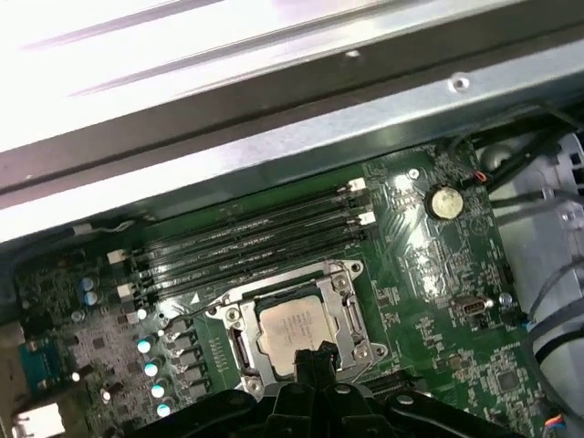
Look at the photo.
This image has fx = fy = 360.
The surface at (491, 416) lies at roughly 23.5 centimetres from the camera.
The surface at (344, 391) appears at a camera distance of 11.2 centimetres.
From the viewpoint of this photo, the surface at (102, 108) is 24.7 centimetres away.
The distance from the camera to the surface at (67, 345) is 22.7 centimetres.
